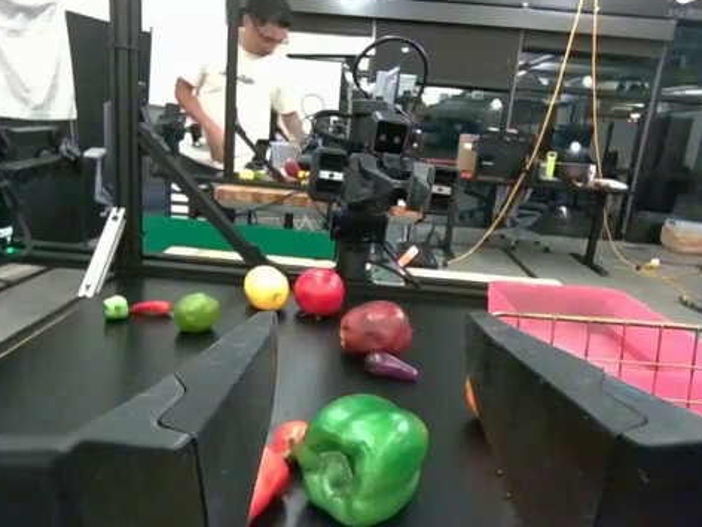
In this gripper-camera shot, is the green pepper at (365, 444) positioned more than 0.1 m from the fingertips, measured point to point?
yep
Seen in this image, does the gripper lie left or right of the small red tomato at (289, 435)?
right
